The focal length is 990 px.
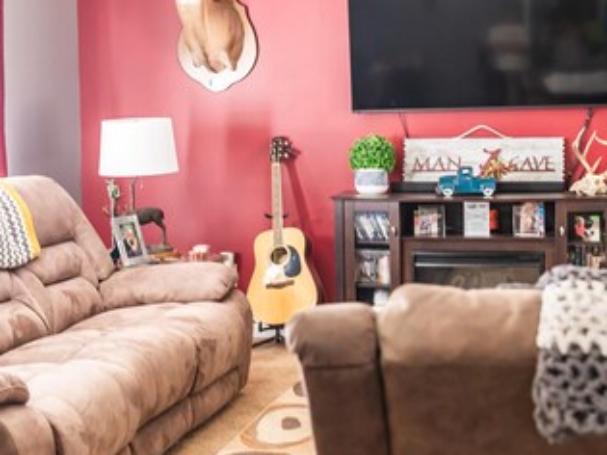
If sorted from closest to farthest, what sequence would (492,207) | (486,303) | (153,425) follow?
(486,303) < (153,425) < (492,207)

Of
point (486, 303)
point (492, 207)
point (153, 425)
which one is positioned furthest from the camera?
point (492, 207)

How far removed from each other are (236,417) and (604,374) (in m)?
2.56

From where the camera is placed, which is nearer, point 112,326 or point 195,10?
point 112,326

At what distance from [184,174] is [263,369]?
4.81 feet

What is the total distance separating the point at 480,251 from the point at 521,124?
2.67 feet

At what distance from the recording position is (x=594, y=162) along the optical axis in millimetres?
5345

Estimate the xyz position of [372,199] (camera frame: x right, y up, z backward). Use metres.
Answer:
(0.36, 0.15, -5.16)

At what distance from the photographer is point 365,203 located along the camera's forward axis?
204 inches

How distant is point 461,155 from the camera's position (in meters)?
5.44

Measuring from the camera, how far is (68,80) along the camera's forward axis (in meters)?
5.82

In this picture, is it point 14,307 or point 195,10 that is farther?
point 195,10

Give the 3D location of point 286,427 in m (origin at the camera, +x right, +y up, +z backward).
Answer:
(-0.06, -0.78, -3.95)

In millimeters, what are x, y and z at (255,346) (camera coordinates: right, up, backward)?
(-253, -630, -5395)

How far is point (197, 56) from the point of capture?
562 cm

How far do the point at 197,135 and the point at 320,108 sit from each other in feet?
2.46

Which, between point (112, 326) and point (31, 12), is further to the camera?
point (31, 12)

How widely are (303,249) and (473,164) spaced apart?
1.04m

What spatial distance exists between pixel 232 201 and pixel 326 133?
68 cm

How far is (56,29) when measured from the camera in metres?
5.67

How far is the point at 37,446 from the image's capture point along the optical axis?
2.73 metres

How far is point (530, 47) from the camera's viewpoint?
5269 millimetres

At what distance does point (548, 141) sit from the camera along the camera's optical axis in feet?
17.5
